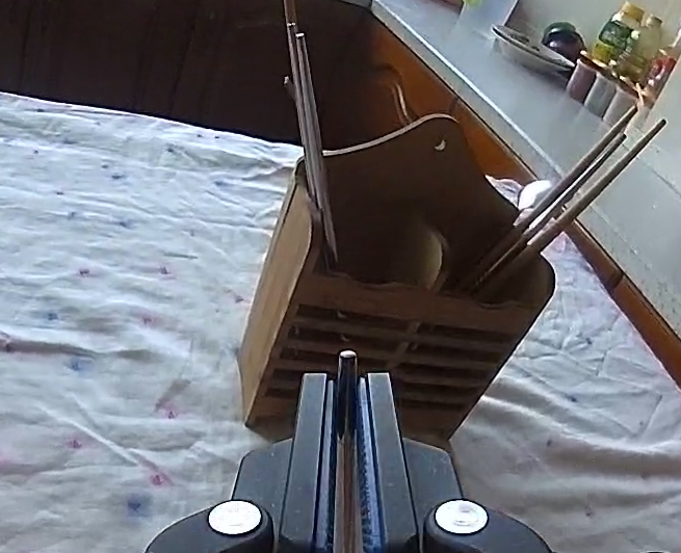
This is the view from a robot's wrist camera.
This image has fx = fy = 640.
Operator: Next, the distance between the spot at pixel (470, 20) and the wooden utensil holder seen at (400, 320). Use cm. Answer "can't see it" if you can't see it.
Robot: The straight-line distance between the spot at pixel (470, 20) and the wooden utensil holder seen at (400, 320) is 124.2 cm.
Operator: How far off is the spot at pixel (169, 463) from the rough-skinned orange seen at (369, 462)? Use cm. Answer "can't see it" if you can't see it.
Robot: can't see it
